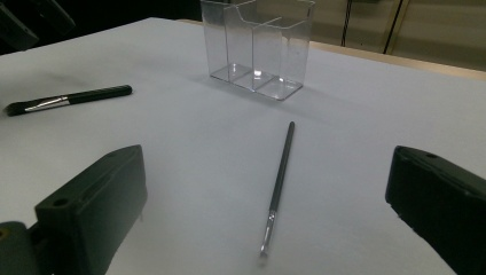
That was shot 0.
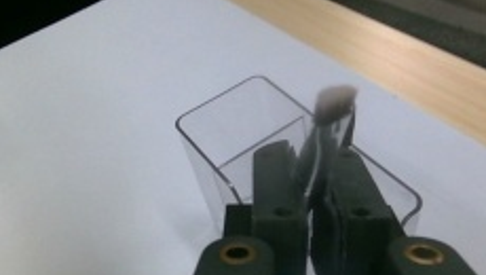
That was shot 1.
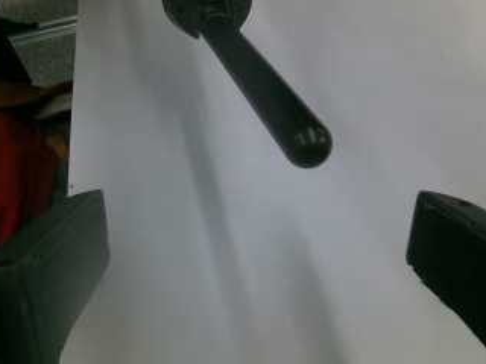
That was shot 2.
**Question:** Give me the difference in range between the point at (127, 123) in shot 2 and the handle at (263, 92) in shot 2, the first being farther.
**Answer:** about 11.5cm

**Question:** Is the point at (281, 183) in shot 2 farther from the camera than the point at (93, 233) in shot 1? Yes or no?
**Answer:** no

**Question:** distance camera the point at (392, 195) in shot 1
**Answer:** about 20.6cm

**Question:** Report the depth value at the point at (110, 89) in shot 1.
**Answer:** about 46.0cm

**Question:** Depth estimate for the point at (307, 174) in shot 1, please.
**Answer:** about 8.6cm

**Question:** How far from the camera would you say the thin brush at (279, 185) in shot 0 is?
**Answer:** about 19.4cm

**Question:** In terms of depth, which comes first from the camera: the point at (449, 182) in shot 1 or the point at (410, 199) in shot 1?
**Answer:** the point at (410, 199) in shot 1

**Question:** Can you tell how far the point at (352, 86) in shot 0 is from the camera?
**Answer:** about 32.2cm

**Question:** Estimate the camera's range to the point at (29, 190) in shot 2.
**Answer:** about 24.7cm

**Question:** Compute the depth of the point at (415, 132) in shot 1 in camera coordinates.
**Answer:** about 35.2cm

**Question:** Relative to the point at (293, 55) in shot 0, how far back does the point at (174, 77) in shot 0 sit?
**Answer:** about 8.8cm

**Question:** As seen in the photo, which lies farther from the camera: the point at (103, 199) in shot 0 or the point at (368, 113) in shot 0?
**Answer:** the point at (368, 113) in shot 0

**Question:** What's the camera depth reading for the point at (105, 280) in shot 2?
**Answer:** about 16.6cm

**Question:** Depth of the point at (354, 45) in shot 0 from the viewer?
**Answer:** about 136.6cm

